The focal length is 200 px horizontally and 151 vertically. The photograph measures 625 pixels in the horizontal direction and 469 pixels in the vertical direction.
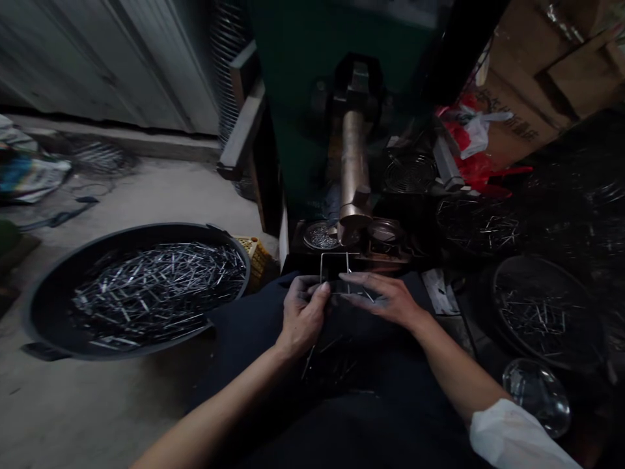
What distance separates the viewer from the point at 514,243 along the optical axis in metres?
0.587

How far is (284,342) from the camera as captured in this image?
28.7 centimetres

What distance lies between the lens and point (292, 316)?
11.58 inches

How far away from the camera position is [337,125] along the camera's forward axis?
397 mm

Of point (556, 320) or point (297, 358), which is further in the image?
point (556, 320)

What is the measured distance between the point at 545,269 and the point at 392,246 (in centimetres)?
54.6

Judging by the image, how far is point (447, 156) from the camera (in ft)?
1.114

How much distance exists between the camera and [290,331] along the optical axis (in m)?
0.287

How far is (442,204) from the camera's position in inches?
27.67

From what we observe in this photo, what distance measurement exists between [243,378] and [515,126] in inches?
48.34

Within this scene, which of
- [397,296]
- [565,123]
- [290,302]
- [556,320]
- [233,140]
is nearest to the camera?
[397,296]

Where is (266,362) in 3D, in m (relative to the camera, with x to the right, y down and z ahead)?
(-0.055, 0.217, 0.285)

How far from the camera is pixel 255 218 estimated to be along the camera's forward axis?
1234 mm

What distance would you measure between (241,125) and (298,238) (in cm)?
59.3

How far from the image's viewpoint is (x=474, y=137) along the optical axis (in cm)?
47.3

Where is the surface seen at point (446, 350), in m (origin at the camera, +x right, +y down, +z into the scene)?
(0.197, 0.229, 0.266)

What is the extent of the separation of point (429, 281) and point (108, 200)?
161.3 cm

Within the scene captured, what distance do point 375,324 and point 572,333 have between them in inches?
27.90

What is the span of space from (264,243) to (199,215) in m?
0.379

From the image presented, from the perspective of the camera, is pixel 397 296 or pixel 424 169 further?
pixel 424 169

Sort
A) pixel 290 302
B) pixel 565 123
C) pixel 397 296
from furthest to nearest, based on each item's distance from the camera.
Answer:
pixel 565 123 → pixel 290 302 → pixel 397 296

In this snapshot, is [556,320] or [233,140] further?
[556,320]

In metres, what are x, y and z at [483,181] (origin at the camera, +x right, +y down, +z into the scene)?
(0.673, -0.281, 0.673)
